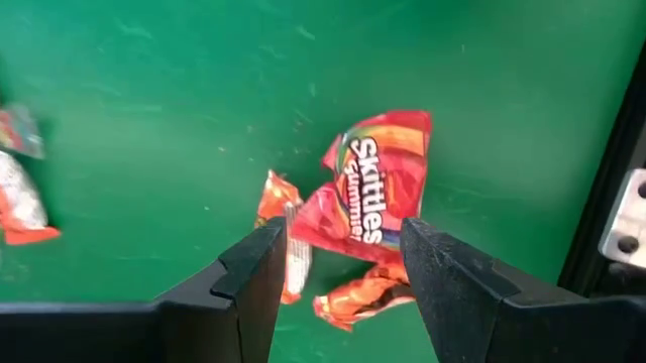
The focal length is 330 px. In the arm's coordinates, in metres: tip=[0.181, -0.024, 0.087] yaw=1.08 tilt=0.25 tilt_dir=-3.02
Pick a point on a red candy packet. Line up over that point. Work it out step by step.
Red candy packet: pixel (353, 212)
Going straight down, the gripper lands at: (361, 196)
Error right in the image ≈ -0.003 m
Error up in the image ≈ -0.009 m
Image right, in the arm's axes = (cos(yaw), sin(yaw)) = (cos(1.08), sin(1.08)) = (0.471, 0.882)
Image up, in the arm's axes = (-sin(yaw), cos(yaw)) = (-0.882, 0.471)
Move = error right × image right + error up × image up = -0.003 × (0.471, 0.882) + (-0.009) × (-0.882, 0.471) = (0.007, -0.007) m
New position = tip + move = (0.181, -0.024) + (0.007, -0.007) = (0.188, -0.031) m
Distance to move = √(0.007² + (-0.007)²) = 0.010 m
Lined up to begin with (within 0.02 m)? 0.010 < 0.02, so yes
